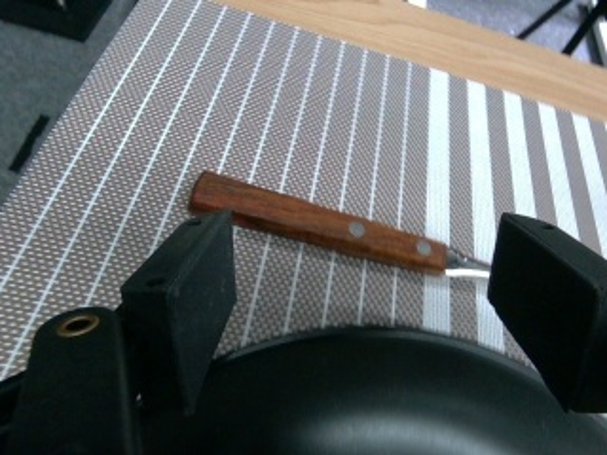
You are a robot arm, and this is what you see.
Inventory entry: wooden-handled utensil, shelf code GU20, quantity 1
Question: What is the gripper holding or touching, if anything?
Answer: Nothing that I can see

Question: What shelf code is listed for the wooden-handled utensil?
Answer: GU20

Question: Given the spot @ (323,226) and the striped placemat @ (323,114), return the one farther from the camera.
Answer: striped placemat

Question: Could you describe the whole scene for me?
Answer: A utensil with a brown wooden handle and two metal rivets lies on a grey-brown and white striped mat, with its metal end partly hidden behind a black gripper finger. A smooth, dark, curved surface fills the bottom of the view. A light wooden edge runs along the top, with grey floor visible beyond it.

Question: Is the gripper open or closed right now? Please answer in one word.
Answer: Open

